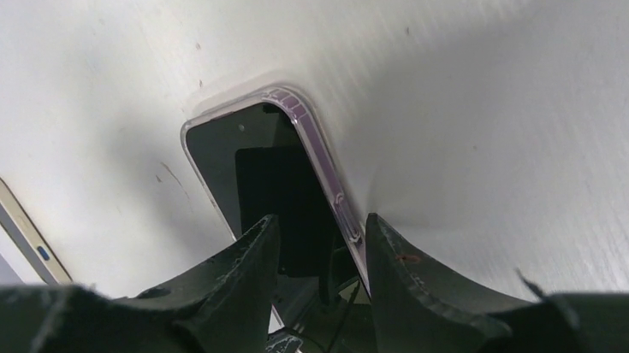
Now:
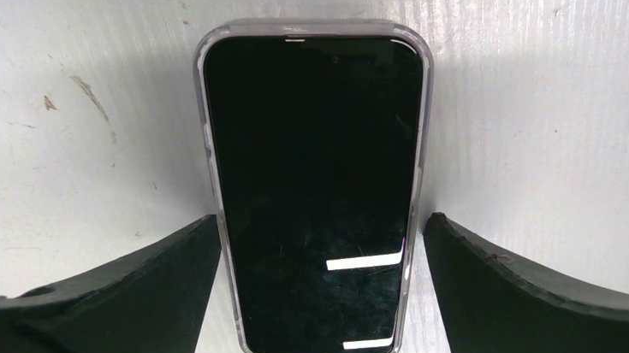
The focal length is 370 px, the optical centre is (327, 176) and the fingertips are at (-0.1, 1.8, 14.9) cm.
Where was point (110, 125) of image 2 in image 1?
[183, 187]
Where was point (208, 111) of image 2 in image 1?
[202, 177]
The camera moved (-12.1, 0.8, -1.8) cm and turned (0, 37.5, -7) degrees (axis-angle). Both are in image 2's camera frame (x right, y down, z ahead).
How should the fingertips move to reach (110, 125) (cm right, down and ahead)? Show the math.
In image 1: (183, 187)
Lens distortion: small
With the camera's turn undone = (183, 187) rotated by (0, -37.5, 7) degrees = (-283, 141)
Shift in x = -283 - 110 = -393 px
Pixels from centre = -283 - 327 = -610 px
Depth = (focal length * move right - pixels from centre * move ahead) / shift = (370 * (-12.1) - (-610) * (-1.8)) / (-393) = (-4477 - 1098) / (-393) = -5575 / (-393) = 14.2 cm
Right of the camera = (x - centre x) * depth / focal length = (110 - 327) * 14.2 / 370 = -8.3 cm
Down from the camera = (y - centre y) * depth / focal length = (125 - 176) * 14.2 / 370 = -2.0 cm
Offset = (right, down, depth) - fingertips = (-8.3, -2.0, 14.2) - (-0.1, 1.8, 14.9) = (-8.2, -3.8, -0.7) cm
Between the fingers? no
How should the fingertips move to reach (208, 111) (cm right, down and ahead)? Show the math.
In image 1: (202, 177)
Lens distortion: small
With the camera's turn undone = (202, 177) rotated by (0, -37.5, 7) degrees = (-222, 129)
Shift in x = -222 - 208 = -430 px
Pixels from centre = -222 - 327 = -549 px
Depth = (focal length * move right - pixels from centre * move ahead) / shift = (370 * (-12.1) - (-549) * (-1.8)) / (-430) = (-4477 - 988.2) / (-430) = -5465.2 / (-430) = 12.7 cm
Right of the camera = (x - centre x) * depth / focal length = (208 - 327) * 12.7 / 370 = -4.1 cm
Down from the camera = (y - centre y) * depth / focal length = (111 - 176) * 12.7 / 370 = -2.2 cm
Offset = (right, down, depth) - fingertips = (-4.1, -2.2, 12.7) - (-0.1, 1.8, 14.9) = (-4.0, -4.0, -2.2) cm
Between the fingers? no
